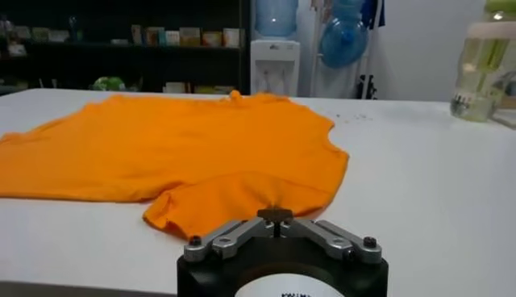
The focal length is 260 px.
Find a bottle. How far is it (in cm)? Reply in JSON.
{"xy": [343, 45], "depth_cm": 146.9}
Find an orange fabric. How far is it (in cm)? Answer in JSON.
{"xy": [231, 156], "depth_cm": 39.3}
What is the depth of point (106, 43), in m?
1.82
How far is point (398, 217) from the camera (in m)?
0.28
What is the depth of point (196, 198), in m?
0.28
